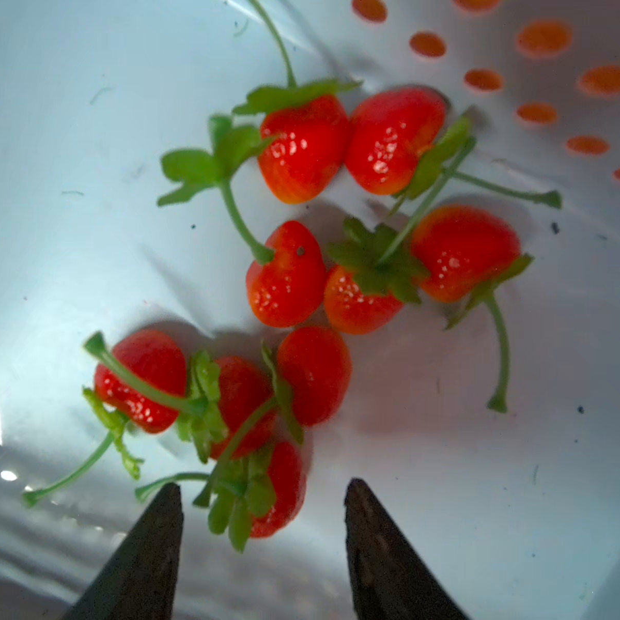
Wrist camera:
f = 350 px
The depth of the bright red strawberry near x=398, y=121 is 8.6 centimeters.
The physical width of the bright red strawberry near x=398, y=121 comes out to 2.1 centimeters.
